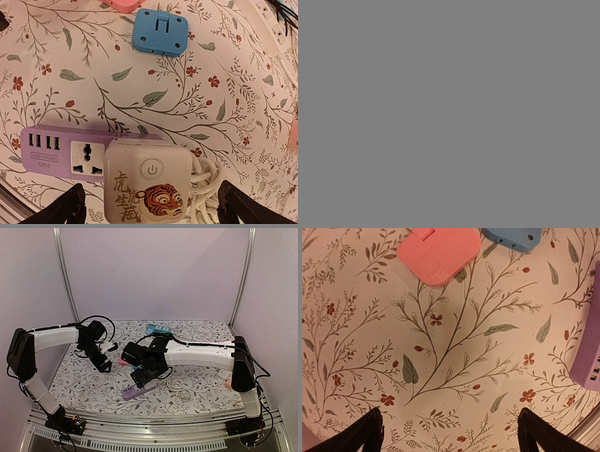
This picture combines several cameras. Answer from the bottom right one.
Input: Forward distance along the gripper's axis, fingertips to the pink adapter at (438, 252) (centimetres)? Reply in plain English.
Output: The axial distance from the jaws to the pink adapter at (438, 252) is 7.6 cm.
